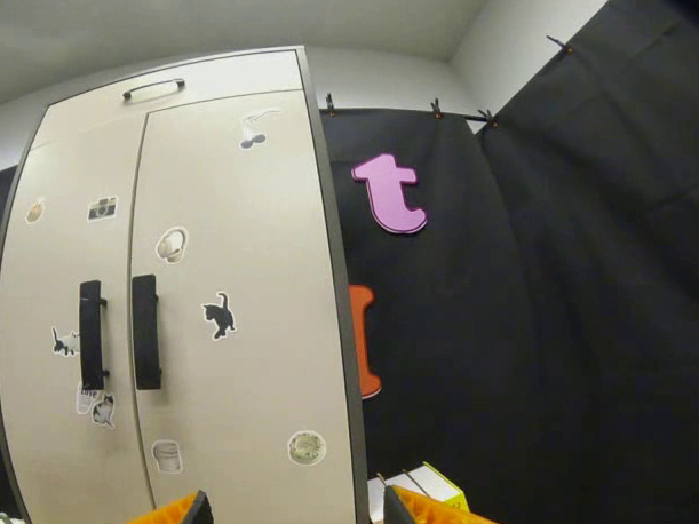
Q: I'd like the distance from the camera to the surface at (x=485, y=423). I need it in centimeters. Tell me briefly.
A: Approximately 80.4 cm.
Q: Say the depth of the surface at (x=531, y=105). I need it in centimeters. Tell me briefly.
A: The depth is 93.0 cm.
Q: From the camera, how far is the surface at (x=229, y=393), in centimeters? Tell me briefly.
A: Roughly 36.1 cm from the viewpoint.
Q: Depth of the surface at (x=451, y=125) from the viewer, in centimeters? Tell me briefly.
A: The surface at (x=451, y=125) sits about 120.2 cm away.
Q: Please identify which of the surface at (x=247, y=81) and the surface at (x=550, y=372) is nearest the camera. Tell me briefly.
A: The surface at (x=247, y=81) is closest.
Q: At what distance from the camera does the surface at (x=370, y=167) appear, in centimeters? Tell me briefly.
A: 107.4 cm, roughly.
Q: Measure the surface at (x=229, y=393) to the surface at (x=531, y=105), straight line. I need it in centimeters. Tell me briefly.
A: They're about 116.0 cm apart.
